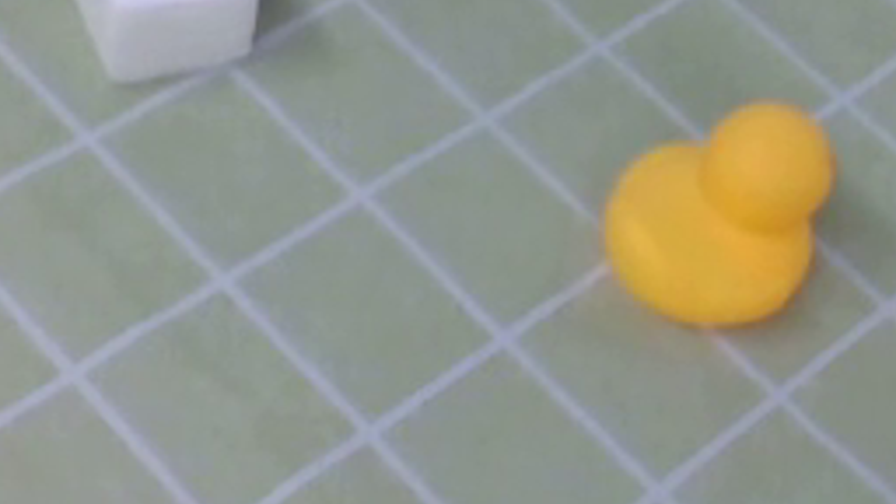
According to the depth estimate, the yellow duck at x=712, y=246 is 46.1 cm from the camera.
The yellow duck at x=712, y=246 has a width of 5.3 cm.
